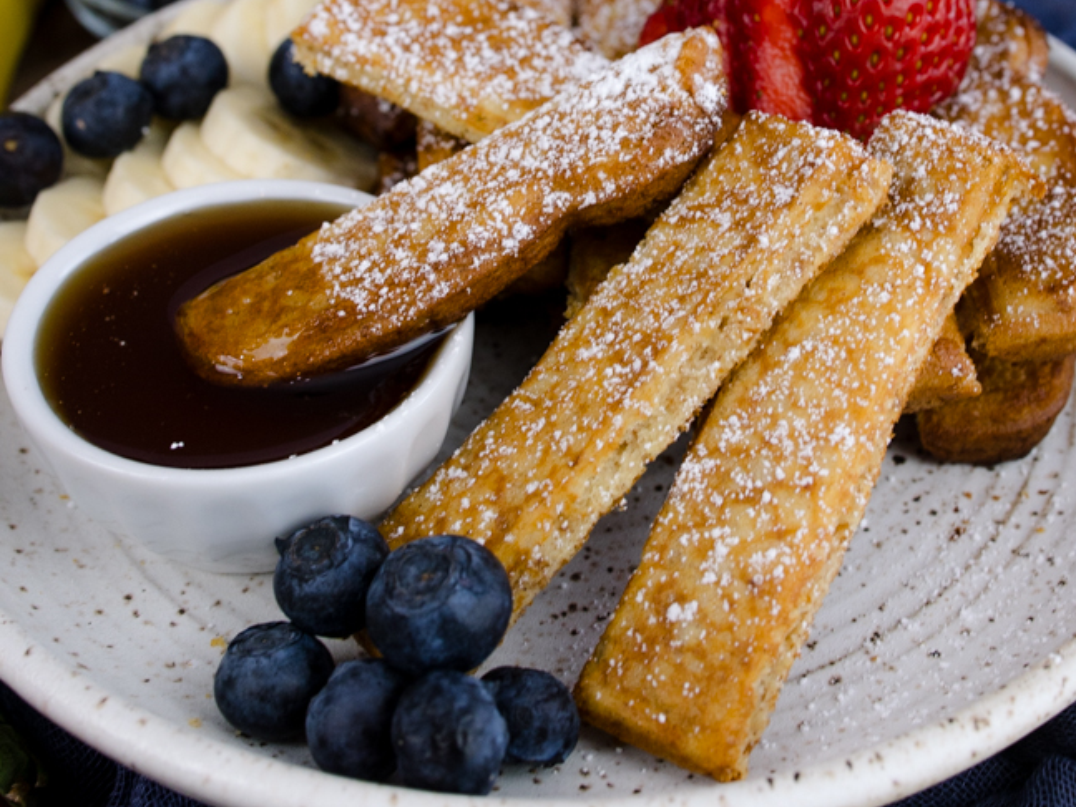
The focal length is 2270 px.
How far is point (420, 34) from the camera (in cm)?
36.4
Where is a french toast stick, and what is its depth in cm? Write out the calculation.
Pixel: (791, 464)
Endpoints: (641, 746), (970, 135)
Span in pixels = sqrt((970 - 641)**2 + (746 - 135)**2) = 694 px
Actual span ~ 9.2 cm
Depth = focal length * actual span / span in pixels = 2270 * 9.2 / 694 = 30.1 cm
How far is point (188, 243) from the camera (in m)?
0.345
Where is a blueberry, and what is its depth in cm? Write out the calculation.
Pixel: (439, 603)
Endpoints: (369, 633), (507, 577)
Span in pixels = sqrt((507 - 369)**2 + (633 - 577)**2) = 149 px
Actual span ~ 1.9 cm
Depth = focal length * actual span / span in pixels = 2270 * 1.9 / 149 = 28.9 cm
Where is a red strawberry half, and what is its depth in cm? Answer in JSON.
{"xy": [880, 19], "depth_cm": 34.3}
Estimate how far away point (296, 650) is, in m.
0.291
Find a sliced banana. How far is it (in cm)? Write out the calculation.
Pixel: (281, 143)
Endpoints: (206, 115), (376, 175)
Span in pixels = sqrt((376 - 206)**2 + (175 - 115)**2) = 180 px
Actual span ~ 3.0 cm
Depth = focal length * actual span / span in pixels = 2270 * 3.0 / 180 = 37.8 cm
